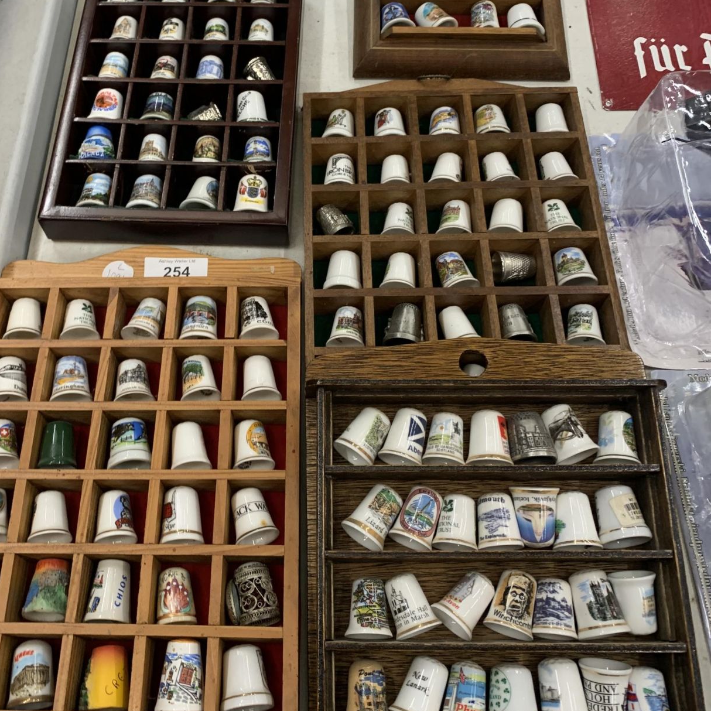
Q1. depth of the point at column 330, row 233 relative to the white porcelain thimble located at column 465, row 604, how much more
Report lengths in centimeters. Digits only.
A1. 11.5

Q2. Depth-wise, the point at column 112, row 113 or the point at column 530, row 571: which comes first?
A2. point at column 530, row 571

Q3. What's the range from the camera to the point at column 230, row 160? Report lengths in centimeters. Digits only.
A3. 64.3

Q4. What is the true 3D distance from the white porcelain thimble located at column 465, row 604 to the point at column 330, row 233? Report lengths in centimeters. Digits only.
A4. 21.0

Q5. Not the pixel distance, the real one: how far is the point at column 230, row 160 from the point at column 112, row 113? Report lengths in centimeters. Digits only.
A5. 7.3

